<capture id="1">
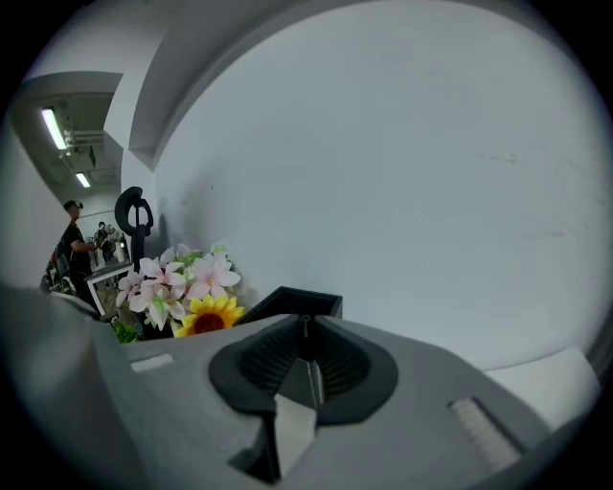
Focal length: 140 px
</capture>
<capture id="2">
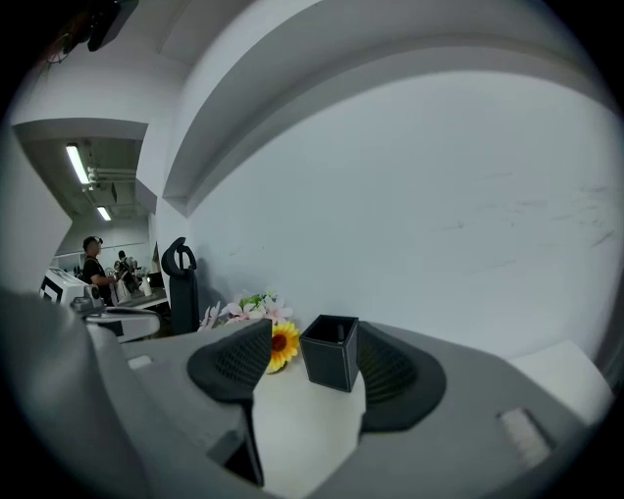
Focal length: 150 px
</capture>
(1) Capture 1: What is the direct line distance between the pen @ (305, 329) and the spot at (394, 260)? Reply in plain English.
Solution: Going straight from the pen @ (305, 329) to the spot at (394, 260) covers 10.6 cm.
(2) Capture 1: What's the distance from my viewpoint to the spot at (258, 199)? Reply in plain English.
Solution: Judging by eye, the spot at (258, 199) is 19.4 cm from the camera.
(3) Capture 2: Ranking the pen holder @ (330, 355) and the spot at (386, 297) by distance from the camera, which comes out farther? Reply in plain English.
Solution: Of the pen holder @ (330, 355) and the spot at (386, 297), the more distant from the viewpoint is the spot at (386, 297).
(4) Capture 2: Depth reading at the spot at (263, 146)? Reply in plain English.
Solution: The spot at (263, 146) lies at roughly 35.8 cm from the camera.
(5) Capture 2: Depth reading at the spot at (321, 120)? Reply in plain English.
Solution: Along the camera's viewing axis, the spot at (321, 120) is 26.2 cm out.
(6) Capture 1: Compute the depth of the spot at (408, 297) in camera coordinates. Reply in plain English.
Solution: The camera sees the spot at (408, 297) at a depth of 13.1 cm.
